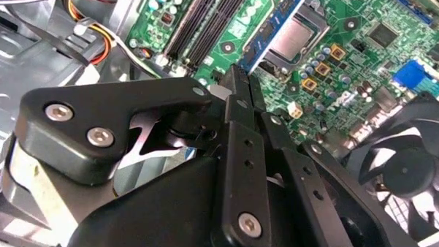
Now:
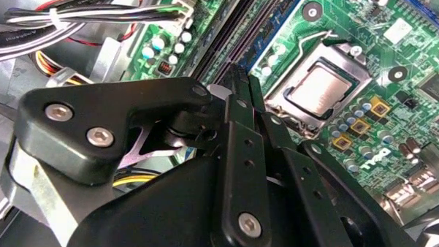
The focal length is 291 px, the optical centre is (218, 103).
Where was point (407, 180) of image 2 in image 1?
[366, 121]
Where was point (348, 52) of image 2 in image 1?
[310, 5]
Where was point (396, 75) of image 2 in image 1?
[349, 25]
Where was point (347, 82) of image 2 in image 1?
[310, 30]
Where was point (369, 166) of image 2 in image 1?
[334, 108]
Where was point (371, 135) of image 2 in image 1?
[334, 79]
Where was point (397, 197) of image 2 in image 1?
[358, 135]
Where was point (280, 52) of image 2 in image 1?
[257, 6]
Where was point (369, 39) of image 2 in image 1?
out of view
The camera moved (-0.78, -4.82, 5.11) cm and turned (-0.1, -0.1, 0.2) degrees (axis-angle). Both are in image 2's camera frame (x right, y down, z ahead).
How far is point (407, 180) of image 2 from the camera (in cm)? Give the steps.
In image 1: (366, 121)
Lens distortion: small
Without the rotation = (366, 121) rotated by (0.1, 0.1, -0.2) degrees = (367, 120)
Shift in y = 120 - 180 = -60 px
Pixels from centre = 120 - 103 = 17 px
Depth = (focal length * move down - pixels from centre * move ahead) / shift = (291 * (-4.82) - 17 * 5.11) / (-60) = (-1402.62 - 86.87) / (-60) = -1489.49 / (-60) = 24.8 cm
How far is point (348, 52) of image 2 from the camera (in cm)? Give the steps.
In image 1: (310, 5)
Lens distortion: small
Without the rotation = (310, 5) rotated by (0.1, 0.1, -0.2) degrees = (310, 4)
Shift in y = 4 - 52 = -48 px
Pixels from centre = 4 - 103 = -99 px
Depth = (focal length * move down - pixels from centre * move ahead) / shift = (291 * (-4.82) - (-99) * 5.11) / (-48) = (-1402.62 - (-505.89)) / (-48) = -896.73 / (-48) = 18.7 cm
